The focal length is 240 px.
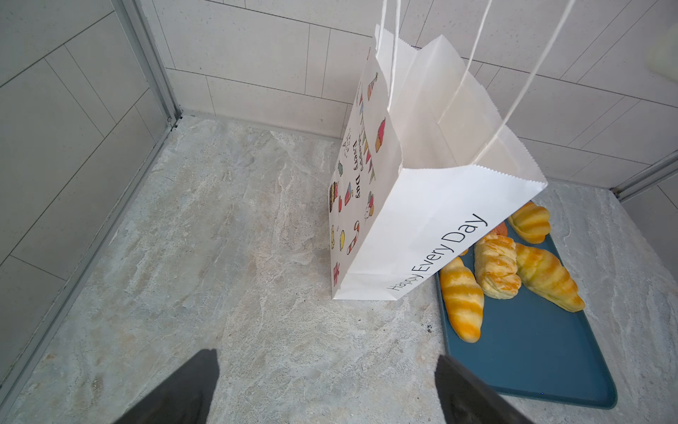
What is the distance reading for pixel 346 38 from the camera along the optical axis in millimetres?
438

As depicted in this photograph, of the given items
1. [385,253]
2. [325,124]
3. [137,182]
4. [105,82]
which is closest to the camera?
[385,253]

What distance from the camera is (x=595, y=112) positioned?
50.8 centimetres

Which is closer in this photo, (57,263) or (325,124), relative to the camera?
(57,263)

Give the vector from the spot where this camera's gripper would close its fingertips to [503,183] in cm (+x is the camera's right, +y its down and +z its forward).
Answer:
(12.6, -7.8, 7.4)

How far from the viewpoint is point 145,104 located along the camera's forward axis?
0.492 meters

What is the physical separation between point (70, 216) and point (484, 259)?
26.91 inches

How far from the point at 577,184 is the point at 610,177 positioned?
103mm

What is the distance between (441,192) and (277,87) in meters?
0.469

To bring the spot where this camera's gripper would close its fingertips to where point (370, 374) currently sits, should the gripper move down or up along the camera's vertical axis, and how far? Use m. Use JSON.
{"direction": "down", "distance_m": 0.147}

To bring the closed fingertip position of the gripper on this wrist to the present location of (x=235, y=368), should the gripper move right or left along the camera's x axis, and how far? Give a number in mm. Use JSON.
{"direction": "left", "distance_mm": 121}

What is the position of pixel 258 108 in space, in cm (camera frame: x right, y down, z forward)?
(-16.5, -25.5, 56.2)

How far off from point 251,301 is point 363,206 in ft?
0.753

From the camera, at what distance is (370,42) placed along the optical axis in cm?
43.9

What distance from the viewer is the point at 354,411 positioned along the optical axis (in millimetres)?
312

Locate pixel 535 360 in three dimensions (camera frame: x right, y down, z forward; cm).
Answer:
(33.2, 20.3, 37.8)

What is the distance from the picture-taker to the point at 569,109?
507 millimetres

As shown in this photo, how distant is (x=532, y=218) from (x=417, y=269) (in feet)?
1.187

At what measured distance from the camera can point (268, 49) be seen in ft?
1.514

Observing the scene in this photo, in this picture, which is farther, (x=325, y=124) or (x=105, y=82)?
(x=325, y=124)

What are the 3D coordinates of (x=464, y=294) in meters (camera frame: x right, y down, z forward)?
(0.218, 0.105, 0.380)

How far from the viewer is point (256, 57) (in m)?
0.473

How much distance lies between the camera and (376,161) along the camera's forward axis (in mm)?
213

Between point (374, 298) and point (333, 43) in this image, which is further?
point (333, 43)

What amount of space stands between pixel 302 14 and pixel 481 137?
381 mm

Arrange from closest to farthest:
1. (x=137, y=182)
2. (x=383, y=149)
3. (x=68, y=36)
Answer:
(x=383, y=149) → (x=68, y=36) → (x=137, y=182)

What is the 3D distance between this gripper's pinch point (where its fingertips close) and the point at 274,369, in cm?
27.2
